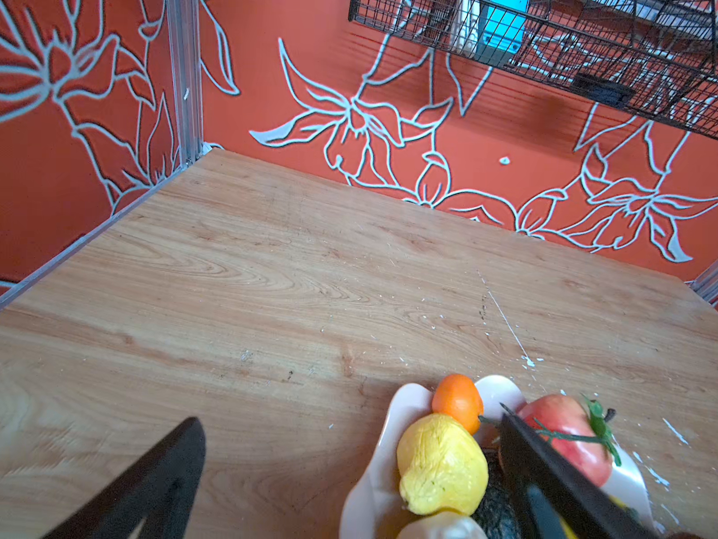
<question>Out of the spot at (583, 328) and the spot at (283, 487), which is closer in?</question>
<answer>the spot at (283, 487)</answer>
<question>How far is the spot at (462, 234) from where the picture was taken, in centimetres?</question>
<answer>62 cm</answer>
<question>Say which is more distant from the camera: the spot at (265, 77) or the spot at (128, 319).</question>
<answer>the spot at (265, 77)</answer>
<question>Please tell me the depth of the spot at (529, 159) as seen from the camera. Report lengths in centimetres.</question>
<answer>61 cm</answer>
